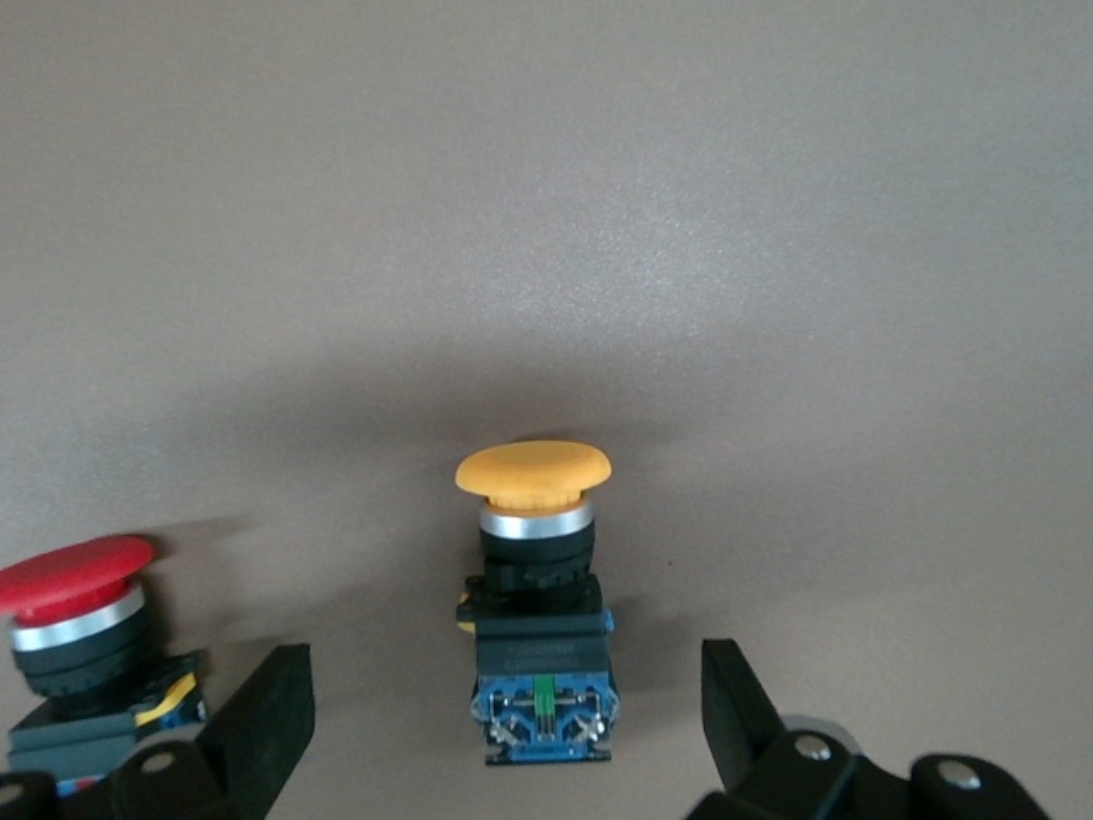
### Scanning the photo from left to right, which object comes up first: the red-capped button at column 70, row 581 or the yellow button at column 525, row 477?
The red-capped button

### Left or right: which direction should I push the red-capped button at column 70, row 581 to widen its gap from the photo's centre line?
Left

